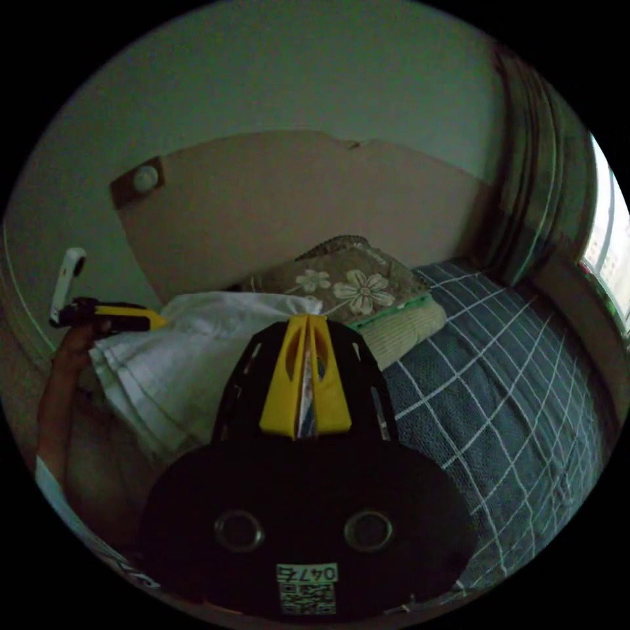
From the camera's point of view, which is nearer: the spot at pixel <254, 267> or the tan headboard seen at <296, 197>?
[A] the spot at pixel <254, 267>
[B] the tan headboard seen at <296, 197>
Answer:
B
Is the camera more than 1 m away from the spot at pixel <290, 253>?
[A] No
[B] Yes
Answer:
A
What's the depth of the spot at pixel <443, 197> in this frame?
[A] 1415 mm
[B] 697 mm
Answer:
B
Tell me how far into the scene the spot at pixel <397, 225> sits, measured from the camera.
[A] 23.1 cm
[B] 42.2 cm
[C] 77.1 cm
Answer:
C
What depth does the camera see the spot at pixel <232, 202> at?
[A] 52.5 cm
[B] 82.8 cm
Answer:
A
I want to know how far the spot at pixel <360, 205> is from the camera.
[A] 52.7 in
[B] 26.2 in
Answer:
B
